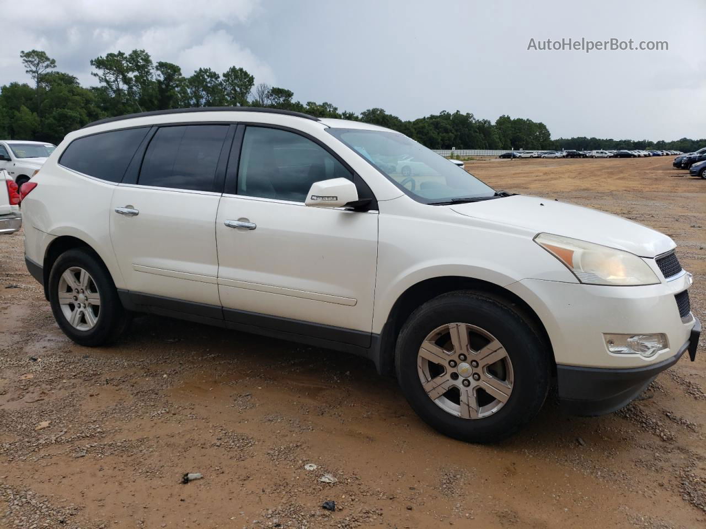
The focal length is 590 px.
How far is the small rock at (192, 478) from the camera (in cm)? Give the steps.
Edge pixels: (181, 481), (202, 475)
Actual size ≈ 11.4 cm
Size in the image = sqrt((202 - 181)^2 + (481 - 475)^2) = 22 px
Depth = focal length * actual size / size in the image = 590 * 11.4 / 22 = 305.7 cm
